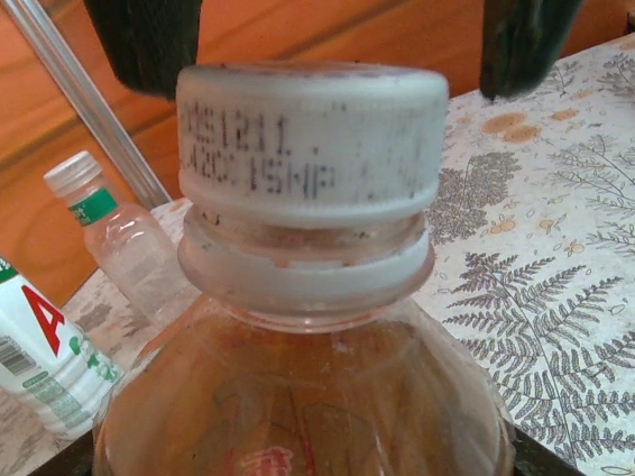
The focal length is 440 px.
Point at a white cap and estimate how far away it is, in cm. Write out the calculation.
Location: (73, 173)
Edges: (50, 187), (94, 160)
Apparent size = √((94 − 50)² + (187 − 160)²) = 52 px
Physical size ≈ 3.9 cm
Distance from the camera = focal length × physical size / apparent size = 440 × 3.9 / 52 = 33.0 cm
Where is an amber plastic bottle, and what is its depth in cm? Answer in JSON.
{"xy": [305, 406], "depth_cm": 6.3}
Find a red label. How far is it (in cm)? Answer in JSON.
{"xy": [38, 303], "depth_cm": 29.6}
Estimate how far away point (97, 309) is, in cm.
51.8
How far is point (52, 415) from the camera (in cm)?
30.8
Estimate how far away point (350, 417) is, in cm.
6.2
